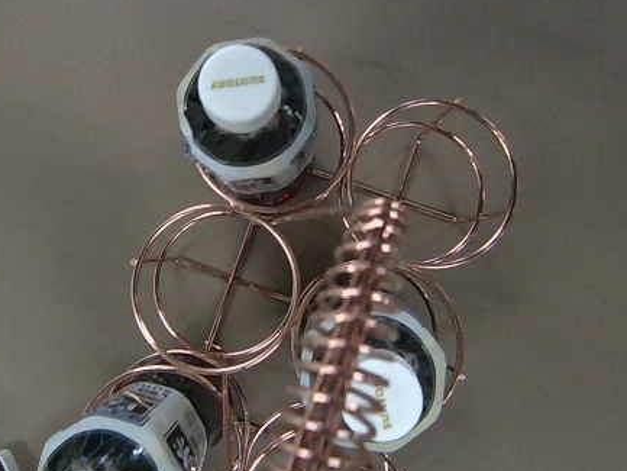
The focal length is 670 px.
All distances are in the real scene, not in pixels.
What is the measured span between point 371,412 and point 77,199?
0.271 meters

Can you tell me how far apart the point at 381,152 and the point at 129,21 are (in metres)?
0.203

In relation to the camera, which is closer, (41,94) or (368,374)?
(368,374)

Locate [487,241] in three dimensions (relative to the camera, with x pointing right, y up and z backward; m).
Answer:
(0.118, -0.004, -0.470)

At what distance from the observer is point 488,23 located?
0.473 metres

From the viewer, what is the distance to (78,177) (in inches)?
18.33

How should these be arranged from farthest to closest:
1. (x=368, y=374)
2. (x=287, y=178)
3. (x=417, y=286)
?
1. (x=417, y=286)
2. (x=287, y=178)
3. (x=368, y=374)

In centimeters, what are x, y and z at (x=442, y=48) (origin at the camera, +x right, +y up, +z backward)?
(8.9, 13.0, -47.2)

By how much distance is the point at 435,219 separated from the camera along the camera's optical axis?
470mm

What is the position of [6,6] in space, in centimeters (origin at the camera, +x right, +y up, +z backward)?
(-22.3, 16.6, -46.7)

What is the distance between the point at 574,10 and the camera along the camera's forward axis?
1.557 feet

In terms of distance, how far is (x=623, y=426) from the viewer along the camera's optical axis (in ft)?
1.538

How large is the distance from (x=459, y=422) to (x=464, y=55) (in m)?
0.250

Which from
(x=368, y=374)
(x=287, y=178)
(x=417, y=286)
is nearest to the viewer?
(x=368, y=374)

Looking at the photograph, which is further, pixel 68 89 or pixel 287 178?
pixel 68 89

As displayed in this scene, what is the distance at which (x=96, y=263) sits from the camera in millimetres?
465

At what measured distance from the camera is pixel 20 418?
0.461 meters

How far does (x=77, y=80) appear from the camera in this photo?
1.532 feet

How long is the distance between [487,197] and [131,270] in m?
0.251

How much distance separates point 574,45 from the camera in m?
0.474

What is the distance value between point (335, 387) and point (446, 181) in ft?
0.733

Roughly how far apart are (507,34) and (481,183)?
10.6 cm

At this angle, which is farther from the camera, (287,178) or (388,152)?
(388,152)
